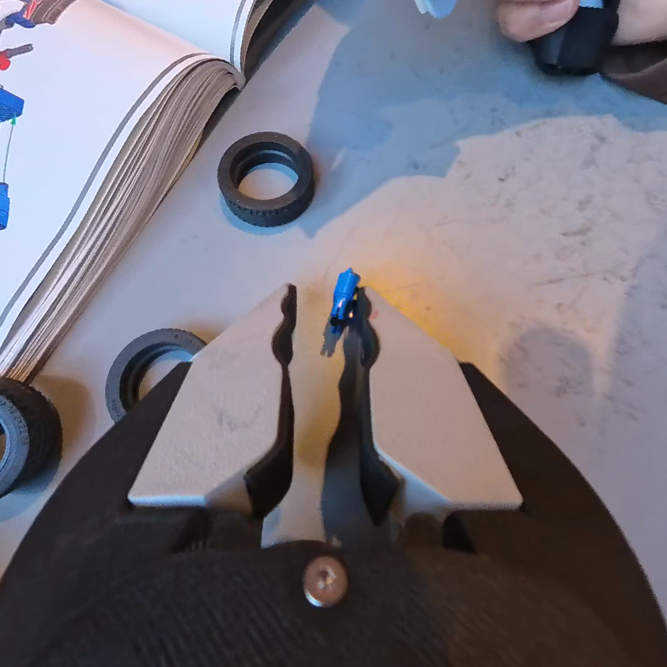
Seen from the camera, the spot at x=561, y=460 lies at a depth of 7.2 cm.
Measured from the camera, the farther of the spot at x=89, y=60 and the spot at x=242, y=95 is the spot at x=242, y=95.
The camera is separated from the spot at x=42, y=218 by 14.1 cm.
